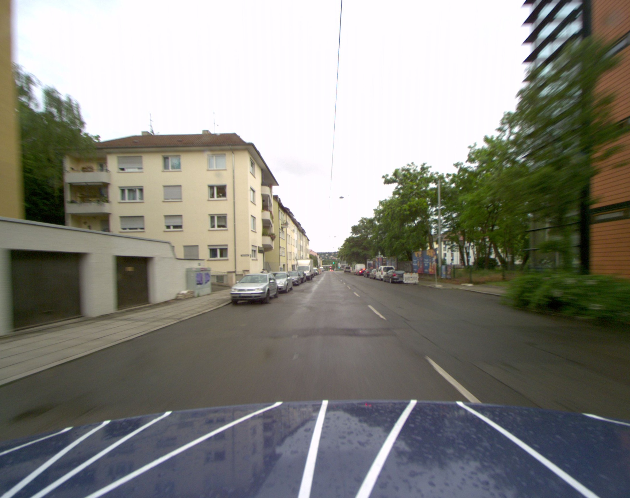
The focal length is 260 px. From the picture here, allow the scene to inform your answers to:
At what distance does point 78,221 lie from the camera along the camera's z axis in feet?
91.1

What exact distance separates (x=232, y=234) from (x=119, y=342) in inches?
790

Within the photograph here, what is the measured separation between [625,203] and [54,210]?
45580 millimetres

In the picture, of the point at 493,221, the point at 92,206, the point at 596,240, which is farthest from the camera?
the point at 92,206

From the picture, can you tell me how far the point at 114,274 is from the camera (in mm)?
9884

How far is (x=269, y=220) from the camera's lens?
32127 mm

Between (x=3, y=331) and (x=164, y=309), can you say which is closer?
(x=3, y=331)

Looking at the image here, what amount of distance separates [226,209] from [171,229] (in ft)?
18.9

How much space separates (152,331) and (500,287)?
21.0 meters

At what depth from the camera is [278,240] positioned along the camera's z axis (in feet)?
135

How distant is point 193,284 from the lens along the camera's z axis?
14171 millimetres

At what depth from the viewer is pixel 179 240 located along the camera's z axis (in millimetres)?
26233

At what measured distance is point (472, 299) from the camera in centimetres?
1504

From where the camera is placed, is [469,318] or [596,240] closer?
[469,318]

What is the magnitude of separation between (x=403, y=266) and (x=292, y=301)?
26.9 meters

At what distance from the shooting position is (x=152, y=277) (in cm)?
1169

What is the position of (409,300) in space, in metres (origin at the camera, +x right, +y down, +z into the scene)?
(5.72, 3.12, 15.37)

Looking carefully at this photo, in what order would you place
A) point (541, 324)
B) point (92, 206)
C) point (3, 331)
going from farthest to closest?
point (92, 206), point (541, 324), point (3, 331)

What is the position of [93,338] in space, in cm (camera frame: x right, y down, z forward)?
(-561, 230, 673)

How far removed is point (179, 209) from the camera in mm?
26382

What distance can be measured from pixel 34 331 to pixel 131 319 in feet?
7.50

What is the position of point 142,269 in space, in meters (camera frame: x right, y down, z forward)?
(-7.30, 0.89, 11.40)

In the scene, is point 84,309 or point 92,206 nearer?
point 84,309
